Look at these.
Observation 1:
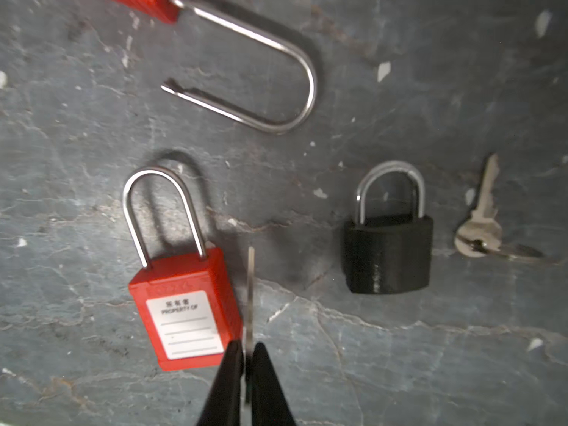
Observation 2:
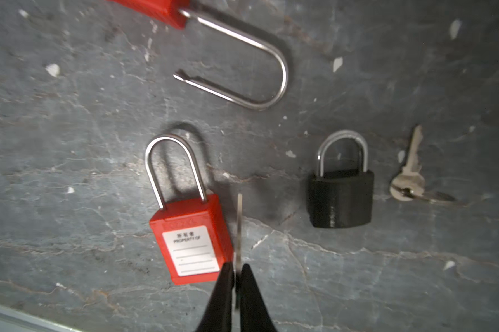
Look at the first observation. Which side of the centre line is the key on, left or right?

right

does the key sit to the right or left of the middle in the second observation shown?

right

